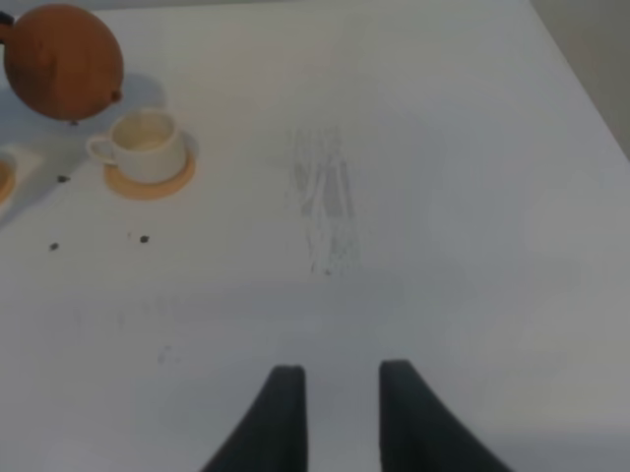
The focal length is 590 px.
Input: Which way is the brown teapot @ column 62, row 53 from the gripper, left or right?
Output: left
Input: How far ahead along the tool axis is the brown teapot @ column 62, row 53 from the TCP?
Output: around 325 millimetres
